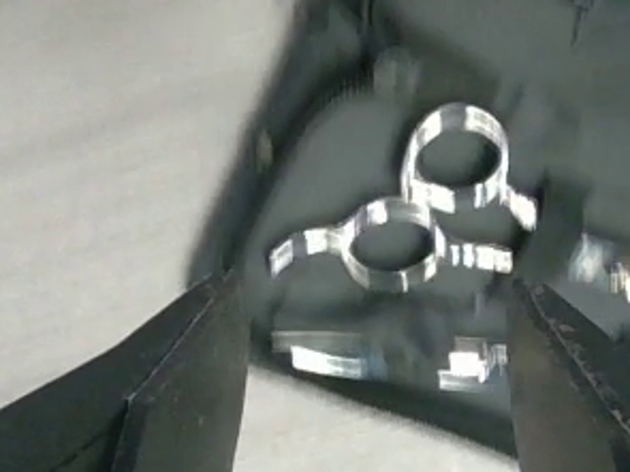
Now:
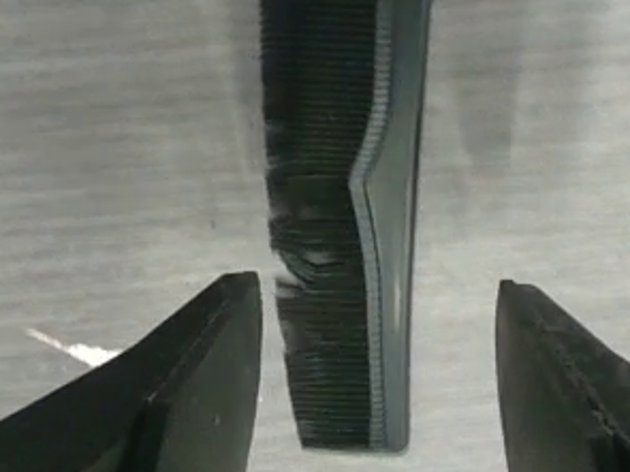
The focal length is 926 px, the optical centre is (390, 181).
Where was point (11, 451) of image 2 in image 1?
on the gripper
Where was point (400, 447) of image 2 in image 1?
out of view
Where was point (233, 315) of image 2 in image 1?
on the gripper
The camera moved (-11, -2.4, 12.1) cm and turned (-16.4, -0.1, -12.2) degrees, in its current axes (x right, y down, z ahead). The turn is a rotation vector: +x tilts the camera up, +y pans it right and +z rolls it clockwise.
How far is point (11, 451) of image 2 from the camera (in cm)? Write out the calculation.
Same point in image 1: it moves with the camera, so can't triangulate
Estimated depth ≈ 7.6 cm
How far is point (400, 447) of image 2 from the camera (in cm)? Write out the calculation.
Same point in image 1: out of view, so can't triangulate
Estimated depth ≈ 20.7 cm
